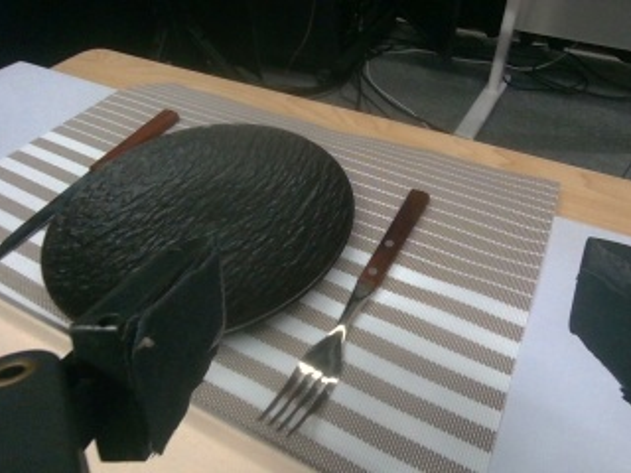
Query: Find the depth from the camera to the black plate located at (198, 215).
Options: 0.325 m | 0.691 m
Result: 0.325 m
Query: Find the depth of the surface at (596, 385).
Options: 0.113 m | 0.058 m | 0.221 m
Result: 0.221 m
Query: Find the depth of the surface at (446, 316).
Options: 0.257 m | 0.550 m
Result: 0.257 m
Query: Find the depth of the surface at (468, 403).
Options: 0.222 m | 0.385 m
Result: 0.222 m
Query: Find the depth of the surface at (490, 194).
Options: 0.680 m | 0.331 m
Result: 0.331 m
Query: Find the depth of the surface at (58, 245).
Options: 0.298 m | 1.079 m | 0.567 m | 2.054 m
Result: 0.298 m
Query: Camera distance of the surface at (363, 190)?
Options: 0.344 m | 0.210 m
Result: 0.344 m
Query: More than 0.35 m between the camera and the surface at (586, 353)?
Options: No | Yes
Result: No
